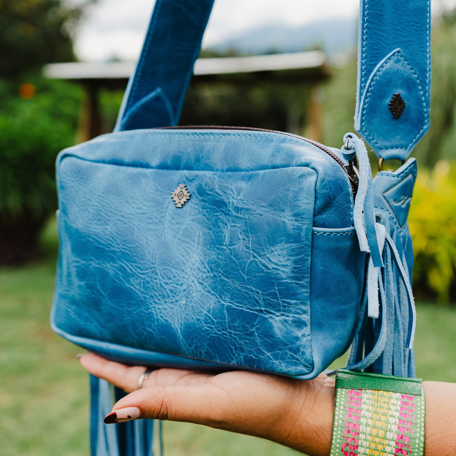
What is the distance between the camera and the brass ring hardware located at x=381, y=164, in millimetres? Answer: Approx. 447 millimetres
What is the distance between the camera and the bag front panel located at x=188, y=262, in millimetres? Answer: Approx. 458 millimetres
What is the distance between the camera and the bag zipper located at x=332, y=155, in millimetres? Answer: Approx. 437 millimetres
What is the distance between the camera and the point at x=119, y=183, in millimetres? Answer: Approx. 493 millimetres
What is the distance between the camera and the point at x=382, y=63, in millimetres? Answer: Approx. 434 millimetres
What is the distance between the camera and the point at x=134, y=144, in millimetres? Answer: Approx. 495 millimetres
